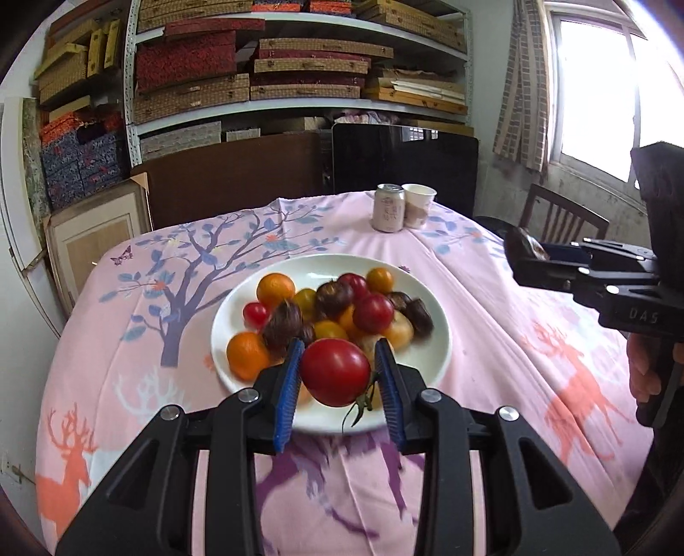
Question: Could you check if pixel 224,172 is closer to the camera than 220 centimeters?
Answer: Yes

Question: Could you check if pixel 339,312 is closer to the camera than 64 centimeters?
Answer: Yes

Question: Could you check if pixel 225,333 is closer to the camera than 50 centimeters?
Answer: Yes

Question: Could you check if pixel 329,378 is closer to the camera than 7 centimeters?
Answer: No

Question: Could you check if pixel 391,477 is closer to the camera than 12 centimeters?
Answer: No

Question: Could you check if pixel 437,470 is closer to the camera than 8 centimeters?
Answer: Yes

